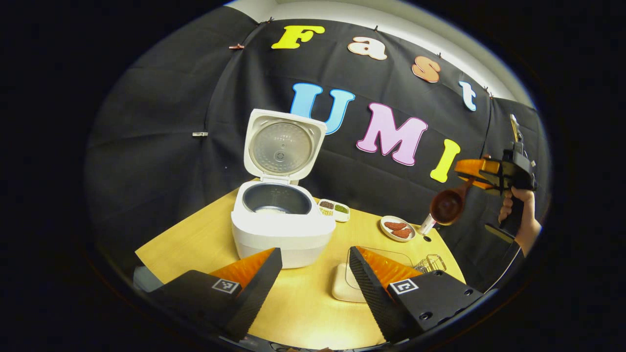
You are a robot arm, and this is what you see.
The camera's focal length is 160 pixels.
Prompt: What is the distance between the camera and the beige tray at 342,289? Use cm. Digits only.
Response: 27.9

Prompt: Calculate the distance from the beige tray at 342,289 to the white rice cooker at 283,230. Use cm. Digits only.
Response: 22.5

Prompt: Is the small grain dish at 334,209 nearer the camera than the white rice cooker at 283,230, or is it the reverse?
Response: white rice cooker

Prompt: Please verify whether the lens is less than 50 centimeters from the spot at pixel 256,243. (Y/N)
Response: Y

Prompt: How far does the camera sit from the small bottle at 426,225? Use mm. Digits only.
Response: 621

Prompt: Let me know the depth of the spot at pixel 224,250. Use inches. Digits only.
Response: 13.7

